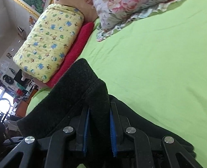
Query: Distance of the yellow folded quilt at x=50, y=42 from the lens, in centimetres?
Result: 64.7 cm
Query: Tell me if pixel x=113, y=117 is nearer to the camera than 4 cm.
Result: no
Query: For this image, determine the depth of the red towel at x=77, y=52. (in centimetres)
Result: 66.0 cm
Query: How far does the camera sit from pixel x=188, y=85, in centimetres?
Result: 14.6 cm
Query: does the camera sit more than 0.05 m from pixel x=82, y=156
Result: yes
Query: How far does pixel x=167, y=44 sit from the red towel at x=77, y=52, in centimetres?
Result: 51.7 cm
